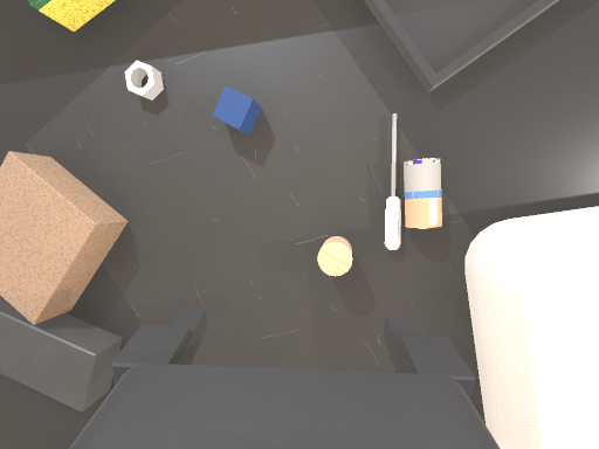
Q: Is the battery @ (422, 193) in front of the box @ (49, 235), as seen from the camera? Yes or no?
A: Yes
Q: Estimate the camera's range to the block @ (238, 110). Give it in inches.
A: 9.2 inches
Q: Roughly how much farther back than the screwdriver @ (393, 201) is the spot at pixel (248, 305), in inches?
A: 1.5 inches
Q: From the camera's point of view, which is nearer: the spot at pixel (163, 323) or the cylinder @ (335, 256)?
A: The cylinder @ (335, 256)
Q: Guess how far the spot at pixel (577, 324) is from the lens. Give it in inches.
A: 9.0 inches
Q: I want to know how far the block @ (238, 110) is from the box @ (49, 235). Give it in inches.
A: 7.6 inches
